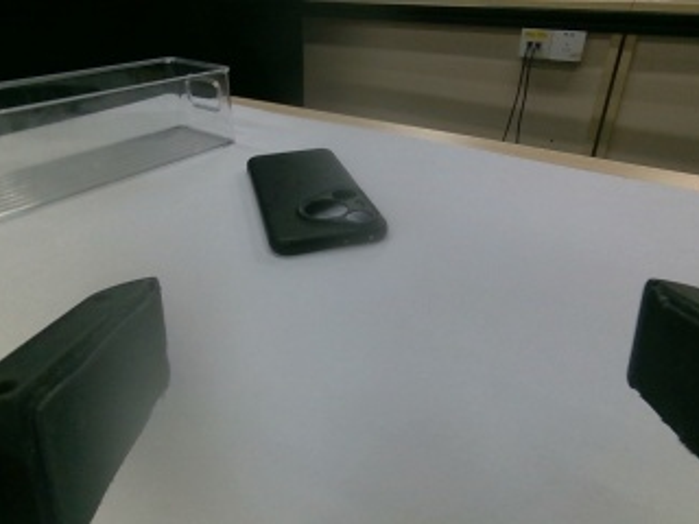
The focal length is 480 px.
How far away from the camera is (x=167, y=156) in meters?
0.43

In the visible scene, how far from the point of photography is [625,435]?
18.0 cm

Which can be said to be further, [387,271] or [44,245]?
[44,245]

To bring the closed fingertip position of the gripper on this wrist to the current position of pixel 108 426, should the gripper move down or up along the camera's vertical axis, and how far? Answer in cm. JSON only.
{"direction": "down", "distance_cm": 1.8}

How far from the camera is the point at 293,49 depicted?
1.39 metres

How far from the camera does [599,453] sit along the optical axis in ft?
0.57

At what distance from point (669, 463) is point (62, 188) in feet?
1.35

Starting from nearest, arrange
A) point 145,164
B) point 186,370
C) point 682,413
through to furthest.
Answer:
point 682,413, point 186,370, point 145,164

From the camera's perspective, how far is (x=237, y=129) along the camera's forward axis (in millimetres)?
525

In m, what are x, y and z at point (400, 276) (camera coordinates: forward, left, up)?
(0.276, -0.030, -0.008)

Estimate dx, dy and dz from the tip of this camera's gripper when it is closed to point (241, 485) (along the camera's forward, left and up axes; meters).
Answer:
(0.053, 0.047, -0.072)

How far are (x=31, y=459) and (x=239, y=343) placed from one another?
17.4 cm

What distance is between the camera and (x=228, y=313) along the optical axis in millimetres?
248

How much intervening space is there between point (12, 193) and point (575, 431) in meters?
0.38

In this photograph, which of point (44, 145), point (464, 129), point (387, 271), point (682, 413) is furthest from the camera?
point (464, 129)

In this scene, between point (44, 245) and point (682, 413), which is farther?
point (44, 245)

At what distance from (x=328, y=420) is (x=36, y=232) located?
0.859 feet

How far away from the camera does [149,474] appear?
17.0 cm

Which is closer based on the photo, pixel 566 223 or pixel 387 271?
pixel 387 271

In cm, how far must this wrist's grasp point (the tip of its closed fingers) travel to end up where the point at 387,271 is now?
16.8

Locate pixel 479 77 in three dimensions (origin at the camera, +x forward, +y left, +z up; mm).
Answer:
(1485, -409, 581)

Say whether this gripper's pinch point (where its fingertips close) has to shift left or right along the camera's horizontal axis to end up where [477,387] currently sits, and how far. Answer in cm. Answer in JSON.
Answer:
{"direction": "right", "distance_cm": 4.5}

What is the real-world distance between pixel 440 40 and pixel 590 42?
17.34 inches

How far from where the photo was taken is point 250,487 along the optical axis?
16.5cm

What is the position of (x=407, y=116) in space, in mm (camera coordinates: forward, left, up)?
(1679, -205, 515)

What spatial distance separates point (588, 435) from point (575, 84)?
1.43m

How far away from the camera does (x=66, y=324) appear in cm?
7.2
